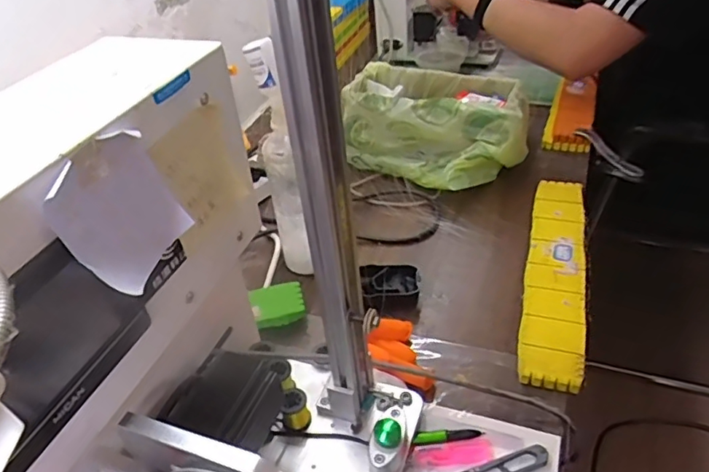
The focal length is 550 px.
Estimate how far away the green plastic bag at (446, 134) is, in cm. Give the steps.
Opposite edges: (342, 117), (527, 141)
True size ≈ 28.5 cm
Apparent size = √((527 − 342)² + (141 − 117)²) = 187 px
Distance from the camera = focal length × true size / apparent size = 550 × 28.5 / 187 = 83.8 cm
